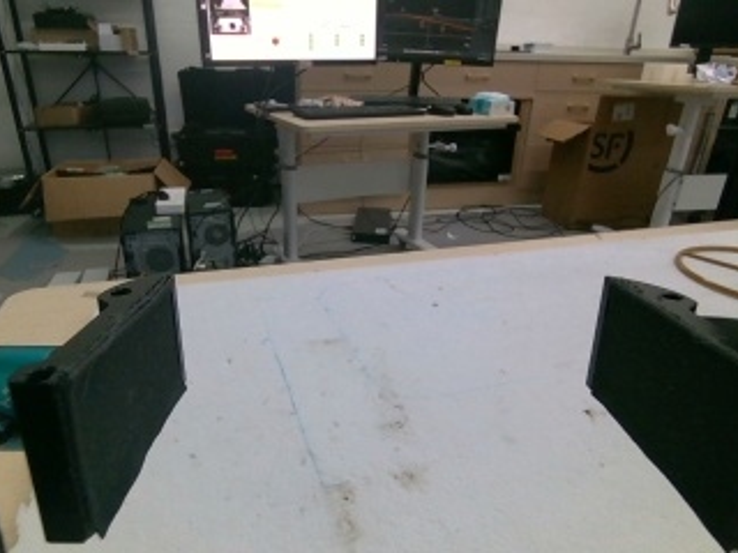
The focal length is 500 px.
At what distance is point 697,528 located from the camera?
23.6cm

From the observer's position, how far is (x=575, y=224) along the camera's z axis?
2650mm

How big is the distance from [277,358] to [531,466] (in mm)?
174

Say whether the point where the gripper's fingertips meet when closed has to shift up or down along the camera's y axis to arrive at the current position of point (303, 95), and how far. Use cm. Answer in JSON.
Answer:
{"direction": "up", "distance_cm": 90.2}

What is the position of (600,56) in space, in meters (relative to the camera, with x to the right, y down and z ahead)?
(1.247, -1.189, 2.774)

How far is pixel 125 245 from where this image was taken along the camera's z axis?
1.406 meters

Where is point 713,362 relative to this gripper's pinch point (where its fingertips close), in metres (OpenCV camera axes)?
(0.044, 0.004, -0.044)

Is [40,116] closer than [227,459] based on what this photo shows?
No

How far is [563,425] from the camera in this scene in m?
0.298

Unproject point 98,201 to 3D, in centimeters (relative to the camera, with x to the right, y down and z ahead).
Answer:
(-124.8, -34.4, 222.2)

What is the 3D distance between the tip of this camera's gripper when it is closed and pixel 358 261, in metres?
0.401

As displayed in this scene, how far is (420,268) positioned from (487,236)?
7.042 feet

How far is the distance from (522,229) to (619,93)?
816mm

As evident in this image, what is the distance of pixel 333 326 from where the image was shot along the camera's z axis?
15.45 inches

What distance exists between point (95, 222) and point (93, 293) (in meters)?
2.174

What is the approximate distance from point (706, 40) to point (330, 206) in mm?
2062

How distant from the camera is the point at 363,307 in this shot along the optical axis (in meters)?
0.422

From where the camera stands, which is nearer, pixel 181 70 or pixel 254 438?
pixel 254 438

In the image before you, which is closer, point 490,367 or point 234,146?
point 490,367

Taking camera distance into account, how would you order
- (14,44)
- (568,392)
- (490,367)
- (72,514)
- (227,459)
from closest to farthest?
(72,514) < (227,459) < (568,392) < (490,367) < (14,44)

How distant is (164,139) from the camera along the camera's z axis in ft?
8.978

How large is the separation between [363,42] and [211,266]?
37.09 inches

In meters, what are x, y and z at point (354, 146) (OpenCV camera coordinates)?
(-0.082, -0.674, 2.598)

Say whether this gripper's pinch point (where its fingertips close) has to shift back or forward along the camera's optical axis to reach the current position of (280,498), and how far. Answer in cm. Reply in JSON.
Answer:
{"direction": "forward", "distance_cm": 12.4}

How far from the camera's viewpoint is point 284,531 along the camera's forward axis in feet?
0.725

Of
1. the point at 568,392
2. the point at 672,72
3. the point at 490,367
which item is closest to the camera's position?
the point at 568,392

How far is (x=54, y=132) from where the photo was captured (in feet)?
8.964
